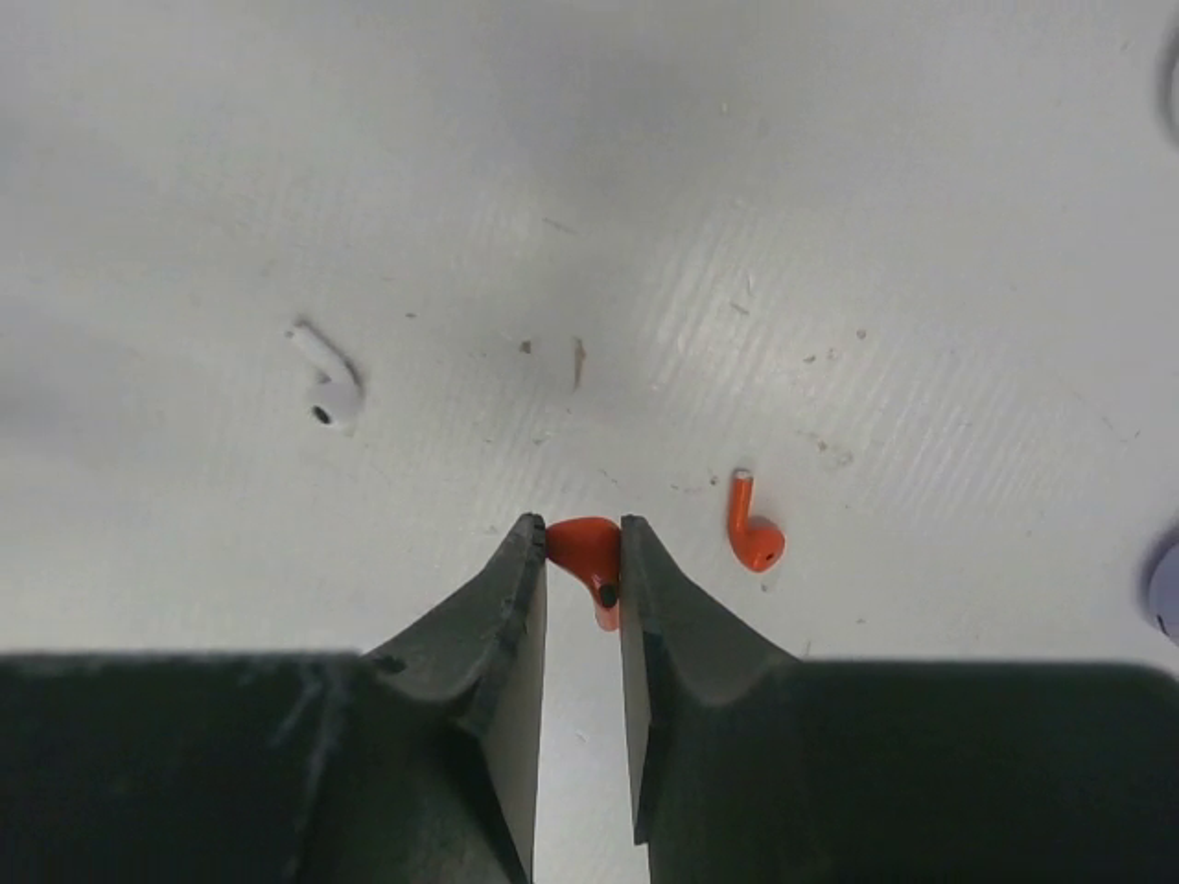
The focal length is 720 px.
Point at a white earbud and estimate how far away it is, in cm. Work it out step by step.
Location: (334, 400)
Endpoints: (314, 331), (343, 431)
Size in the image = √((343 − 314)² + (431 − 331)²) = 104 px
Real size ≈ 3.2 cm
Depth = focal length × real size ÷ size in the image = 720 × 3.2 ÷ 104 = 22.2 cm
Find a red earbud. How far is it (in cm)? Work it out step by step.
Location: (759, 544)
Endpoints: (731, 492), (771, 565)
Size in the image = √((771 − 731)² + (565 − 492)²) = 83 px
Real size ≈ 2.7 cm
Depth = focal length × real size ÷ size in the image = 720 × 2.7 ÷ 83 = 23.4 cm
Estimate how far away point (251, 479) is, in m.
0.23
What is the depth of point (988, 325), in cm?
21.5
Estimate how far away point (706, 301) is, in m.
0.21
